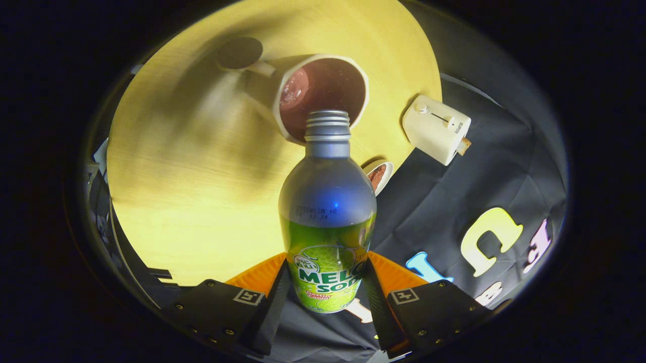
Which object has the greater depth, pixel column 390, row 134 or pixel column 366, row 112?
pixel column 390, row 134
Which object has the greater depth, pixel column 463, row 190 or pixel column 374, row 125?
pixel column 463, row 190
Which object has the greater depth, pixel column 313, row 251 or pixel column 387, row 108?
pixel column 387, row 108
Estimate the true distance between pixel column 390, row 134 and pixel column 374, row 125. In cm, please. Just the number.
9.6
